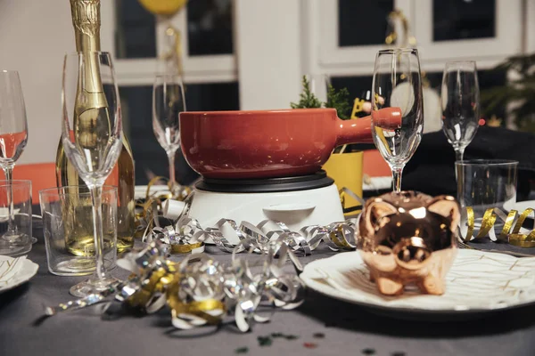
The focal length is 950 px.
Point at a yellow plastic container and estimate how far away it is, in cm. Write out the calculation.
Position in the image: (347, 175)
Endpoints: (342, 153), (354, 214)
Apparent span = √((354 − 342)² + (214 − 153)²) = 62 px
True span ≈ 8.2 cm
Distance = focal length × true span ÷ apparent span = 950 × 8.2 ÷ 62 = 125.6 cm
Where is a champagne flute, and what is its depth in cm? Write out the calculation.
Position in the image: (92, 139)
Endpoints: (88, 52), (95, 292)
Apparent span = √((95 − 88)² + (292 − 52)²) = 240 px
True span ≈ 23.9 cm
Distance = focal length × true span ÷ apparent span = 950 × 23.9 ÷ 240 = 94.6 cm
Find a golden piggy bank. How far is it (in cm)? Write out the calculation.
Position in the image: (408, 240)
Endpoints: (388, 295), (426, 195)
Apparent span = √((426 − 388)² + (295 − 195)²) = 107 px
True span ≈ 9.7 cm
Distance = focal length × true span ÷ apparent span = 950 × 9.7 ÷ 107 = 86.1 cm
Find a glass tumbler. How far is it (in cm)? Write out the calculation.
Position in the image: (77, 229)
Endpoints: (74, 186), (78, 275)
Apparent span = √((78 − 74)² + (275 − 186)²) = 89 px
True span ≈ 9.8 cm
Distance = focal length × true span ÷ apparent span = 950 × 9.8 ÷ 89 = 104.6 cm
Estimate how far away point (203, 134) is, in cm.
113.1
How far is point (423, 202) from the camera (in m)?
0.866
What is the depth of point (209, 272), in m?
0.867
